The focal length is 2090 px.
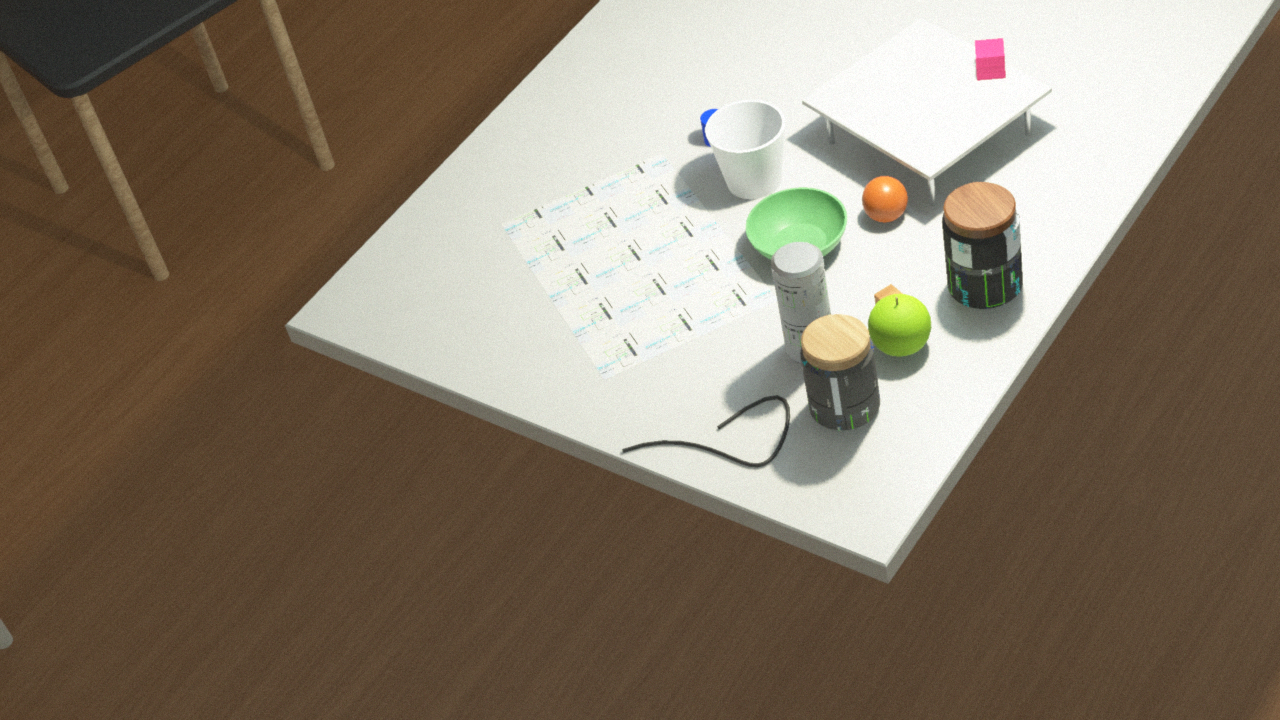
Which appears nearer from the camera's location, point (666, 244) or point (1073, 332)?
point (666, 244)

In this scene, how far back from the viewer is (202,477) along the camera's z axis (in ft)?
11.322

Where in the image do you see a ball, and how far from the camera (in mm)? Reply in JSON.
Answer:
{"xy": [884, 199], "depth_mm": 2288}

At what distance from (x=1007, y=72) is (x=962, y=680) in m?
0.959

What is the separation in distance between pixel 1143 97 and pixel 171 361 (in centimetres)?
190.7

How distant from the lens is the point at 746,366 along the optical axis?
2.209m

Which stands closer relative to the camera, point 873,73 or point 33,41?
point 873,73

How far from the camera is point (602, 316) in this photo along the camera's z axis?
90.44 inches

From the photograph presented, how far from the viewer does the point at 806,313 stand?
213.6 cm

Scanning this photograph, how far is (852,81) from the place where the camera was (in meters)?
2.398

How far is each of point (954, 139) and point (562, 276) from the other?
0.461 metres

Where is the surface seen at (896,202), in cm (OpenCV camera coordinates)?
(28.1, -17.3, 229.1)

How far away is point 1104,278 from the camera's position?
3.416m

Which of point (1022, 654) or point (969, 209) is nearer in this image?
point (969, 209)

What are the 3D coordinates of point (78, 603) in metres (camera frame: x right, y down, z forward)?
(-0.888, 0.385, 3.306)

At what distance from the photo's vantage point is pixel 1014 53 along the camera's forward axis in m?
2.488

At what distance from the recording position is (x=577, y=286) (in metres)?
2.337

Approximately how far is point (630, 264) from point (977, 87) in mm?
439
